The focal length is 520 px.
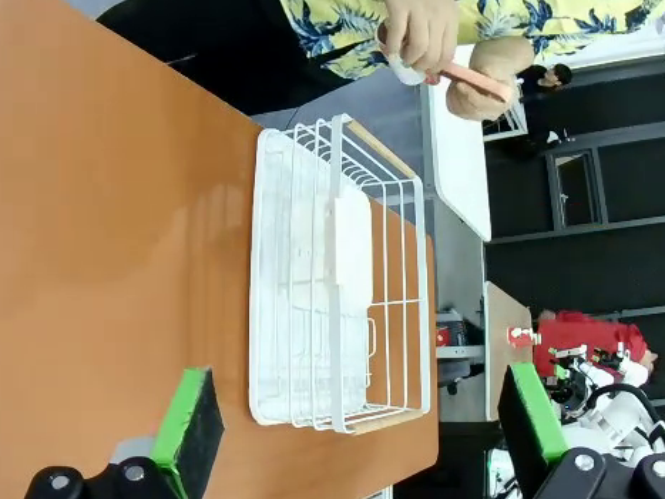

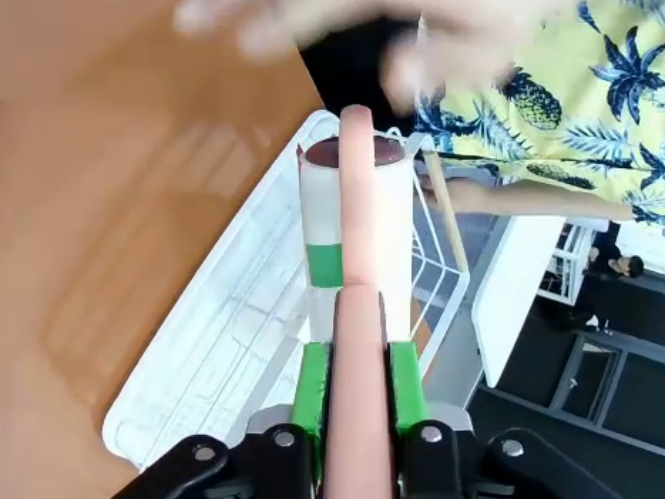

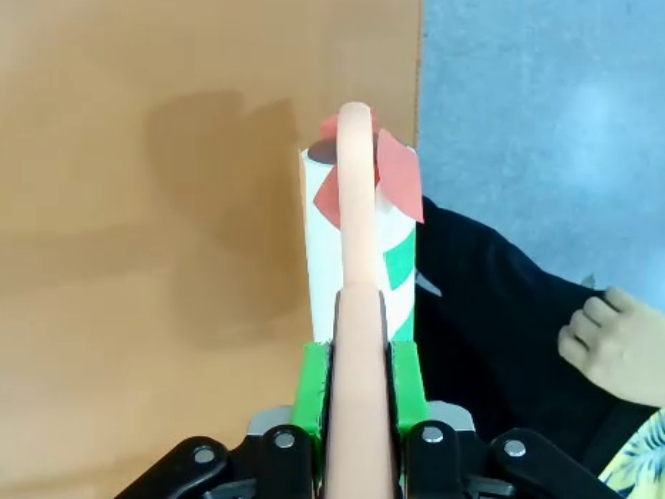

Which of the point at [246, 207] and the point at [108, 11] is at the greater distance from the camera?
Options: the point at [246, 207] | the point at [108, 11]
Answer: the point at [246, 207]
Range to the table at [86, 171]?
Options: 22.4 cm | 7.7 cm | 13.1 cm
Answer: 22.4 cm
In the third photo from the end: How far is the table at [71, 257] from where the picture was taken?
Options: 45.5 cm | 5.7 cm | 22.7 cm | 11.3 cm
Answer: 45.5 cm
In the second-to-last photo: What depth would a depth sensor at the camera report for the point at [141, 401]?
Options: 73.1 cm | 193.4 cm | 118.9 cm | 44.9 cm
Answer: 44.9 cm
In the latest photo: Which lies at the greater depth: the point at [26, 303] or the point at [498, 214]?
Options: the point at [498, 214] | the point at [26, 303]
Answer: the point at [498, 214]
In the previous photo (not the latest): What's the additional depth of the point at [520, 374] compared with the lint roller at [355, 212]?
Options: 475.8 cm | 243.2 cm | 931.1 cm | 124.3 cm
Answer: 475.8 cm
